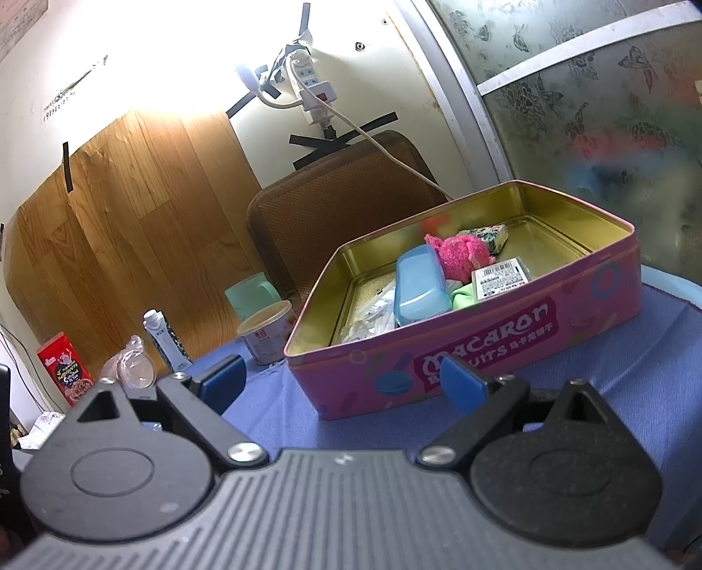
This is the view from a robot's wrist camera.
| camera range to the green cloth near (463, 296) (cm) | 28.4 |
| farther of the barcoded packet near (503, 274) and the open pink rectangular biscuit tin near (483, 351) | barcoded packet |
| the fuzzy pink soft toy near (461, 257) distance to camera (cm) | 35.2 |
| range to the point at (489, 129) (cm) | 57.3 |
| depth offset the point at (250, 211) relative to the light blue plastic case near (419, 285) (cm) | 31.3 |
| less depth (the point at (261, 411) vs the point at (168, 69)) | point at (261, 411) |
